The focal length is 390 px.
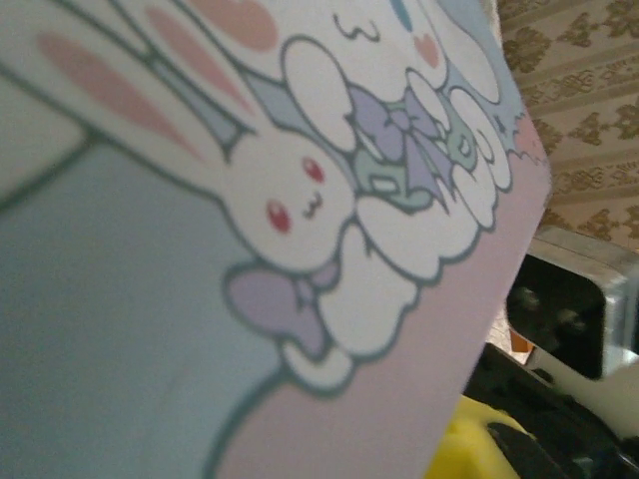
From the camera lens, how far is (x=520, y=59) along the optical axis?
0.600 meters

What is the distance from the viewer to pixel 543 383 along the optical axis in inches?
6.25

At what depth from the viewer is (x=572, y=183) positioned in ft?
1.910

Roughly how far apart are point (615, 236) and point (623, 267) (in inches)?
21.33

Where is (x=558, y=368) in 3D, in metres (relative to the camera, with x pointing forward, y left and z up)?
(0.155, -0.095, -0.052)

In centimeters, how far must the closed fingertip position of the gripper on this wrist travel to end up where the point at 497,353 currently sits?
11.6

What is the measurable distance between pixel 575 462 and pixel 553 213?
1.862ft

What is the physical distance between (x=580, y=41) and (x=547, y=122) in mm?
114

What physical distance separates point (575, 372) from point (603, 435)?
0.022 metres

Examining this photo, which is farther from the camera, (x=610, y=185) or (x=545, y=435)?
(x=610, y=185)

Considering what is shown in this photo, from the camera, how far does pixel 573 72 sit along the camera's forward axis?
56.2 cm

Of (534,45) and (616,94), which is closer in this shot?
(616,94)

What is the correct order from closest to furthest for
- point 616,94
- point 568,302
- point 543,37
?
point 568,302 < point 616,94 < point 543,37

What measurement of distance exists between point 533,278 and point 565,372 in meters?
0.045

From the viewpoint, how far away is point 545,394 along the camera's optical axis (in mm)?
153

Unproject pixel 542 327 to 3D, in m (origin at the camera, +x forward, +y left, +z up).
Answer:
(0.144, -0.082, -0.033)

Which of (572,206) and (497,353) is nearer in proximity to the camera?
(497,353)

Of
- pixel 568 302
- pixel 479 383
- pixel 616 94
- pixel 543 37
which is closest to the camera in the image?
pixel 568 302

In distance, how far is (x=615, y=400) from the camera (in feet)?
0.458

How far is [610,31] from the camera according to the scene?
0.531 metres

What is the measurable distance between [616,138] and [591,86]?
3.25 inches

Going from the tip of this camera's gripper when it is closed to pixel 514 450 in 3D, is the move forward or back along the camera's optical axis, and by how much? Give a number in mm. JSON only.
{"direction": "back", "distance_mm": 38}

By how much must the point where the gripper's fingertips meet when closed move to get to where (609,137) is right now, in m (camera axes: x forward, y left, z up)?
(0.454, -0.406, 0.181)

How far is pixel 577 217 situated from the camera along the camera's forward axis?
1.919 feet

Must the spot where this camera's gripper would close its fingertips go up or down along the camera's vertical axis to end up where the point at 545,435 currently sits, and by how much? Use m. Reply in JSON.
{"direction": "down", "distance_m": 0.034}

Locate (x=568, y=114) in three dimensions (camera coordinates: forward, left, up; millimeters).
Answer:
(572, -365, 187)

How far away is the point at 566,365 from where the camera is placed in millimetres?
152
